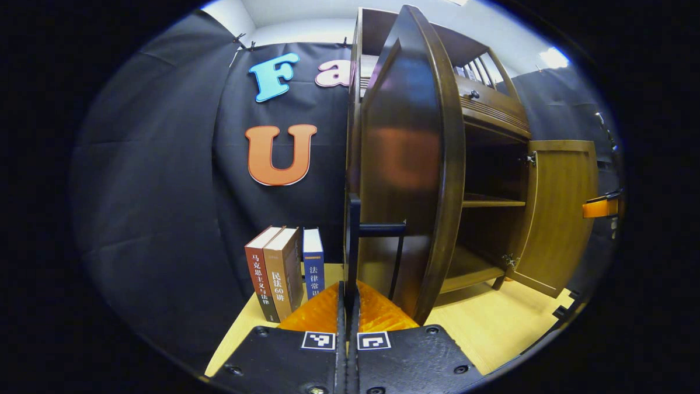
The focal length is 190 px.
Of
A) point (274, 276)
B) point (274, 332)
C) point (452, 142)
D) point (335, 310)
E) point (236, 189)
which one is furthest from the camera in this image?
point (236, 189)

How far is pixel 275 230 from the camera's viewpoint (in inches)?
16.48

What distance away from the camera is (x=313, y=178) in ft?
2.46

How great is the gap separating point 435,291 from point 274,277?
0.29m

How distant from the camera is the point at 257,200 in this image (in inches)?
28.38

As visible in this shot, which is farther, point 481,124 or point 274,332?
point 481,124

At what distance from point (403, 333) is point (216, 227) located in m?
0.80

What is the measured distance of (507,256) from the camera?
43.0cm

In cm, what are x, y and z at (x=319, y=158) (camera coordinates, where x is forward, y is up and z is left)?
(74.6, 17.9, 12.5)

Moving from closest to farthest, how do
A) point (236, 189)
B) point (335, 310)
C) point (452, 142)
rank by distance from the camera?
point (335, 310) → point (452, 142) → point (236, 189)

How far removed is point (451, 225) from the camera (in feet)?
0.48

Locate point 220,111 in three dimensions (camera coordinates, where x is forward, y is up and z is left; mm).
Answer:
(611, 445, 583)

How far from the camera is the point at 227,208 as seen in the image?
2.285 feet

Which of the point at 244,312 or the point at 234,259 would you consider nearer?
the point at 244,312

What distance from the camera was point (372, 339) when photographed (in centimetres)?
6.1

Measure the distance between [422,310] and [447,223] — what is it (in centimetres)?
12.1

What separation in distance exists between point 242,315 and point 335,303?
1.429 ft

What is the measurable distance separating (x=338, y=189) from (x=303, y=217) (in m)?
0.20

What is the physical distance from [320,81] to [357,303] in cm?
92.9

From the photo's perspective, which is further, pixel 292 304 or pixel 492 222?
pixel 492 222

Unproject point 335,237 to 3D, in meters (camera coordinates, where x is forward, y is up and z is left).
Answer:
(0.782, -0.198, 0.063)

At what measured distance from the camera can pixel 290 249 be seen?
0.37 meters

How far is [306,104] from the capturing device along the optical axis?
0.71 metres
